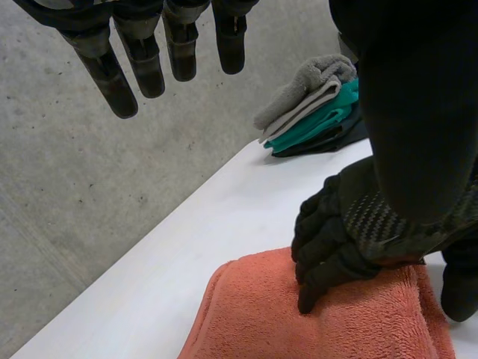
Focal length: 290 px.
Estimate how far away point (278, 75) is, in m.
1.139
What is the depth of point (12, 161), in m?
0.532
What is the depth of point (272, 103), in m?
0.619
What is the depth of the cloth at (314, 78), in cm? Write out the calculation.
True size ≈ 18.3 cm
Edge pixels: (266, 105), (348, 59)
Size in the image = √((348 - 266)² + (105 - 59)²) = 94 px
Distance from the camera = focal length × true size / size in the image = 290 × 18.3 / 94 = 56.5 cm
